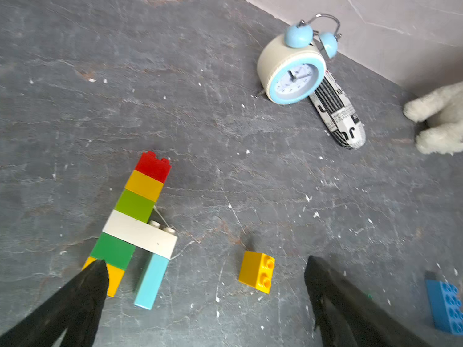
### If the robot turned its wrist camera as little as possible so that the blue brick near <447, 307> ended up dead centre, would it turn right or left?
right

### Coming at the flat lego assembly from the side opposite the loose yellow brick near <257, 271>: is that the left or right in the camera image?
left

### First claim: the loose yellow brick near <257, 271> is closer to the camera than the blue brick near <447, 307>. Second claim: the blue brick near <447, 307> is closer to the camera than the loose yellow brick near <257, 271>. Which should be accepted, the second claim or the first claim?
the first claim

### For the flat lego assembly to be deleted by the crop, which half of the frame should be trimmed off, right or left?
left

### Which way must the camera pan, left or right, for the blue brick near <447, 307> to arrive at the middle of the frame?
right

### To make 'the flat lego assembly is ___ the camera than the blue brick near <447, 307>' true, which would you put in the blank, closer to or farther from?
closer to

